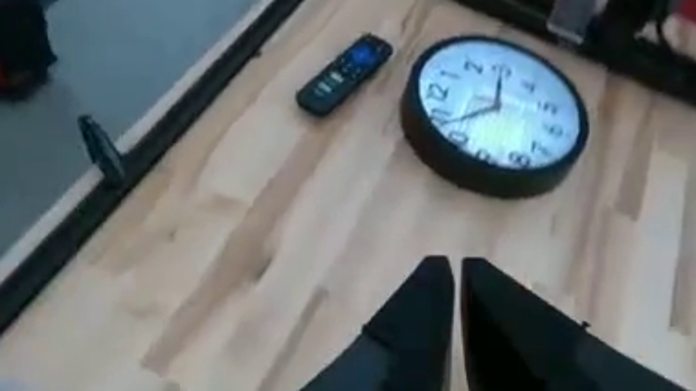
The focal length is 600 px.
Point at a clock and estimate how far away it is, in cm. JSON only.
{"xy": [493, 107], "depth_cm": 70.7}
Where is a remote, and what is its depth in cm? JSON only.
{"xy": [349, 70], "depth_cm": 72.6}
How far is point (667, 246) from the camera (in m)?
0.677
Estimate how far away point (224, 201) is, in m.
0.594
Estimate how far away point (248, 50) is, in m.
0.722
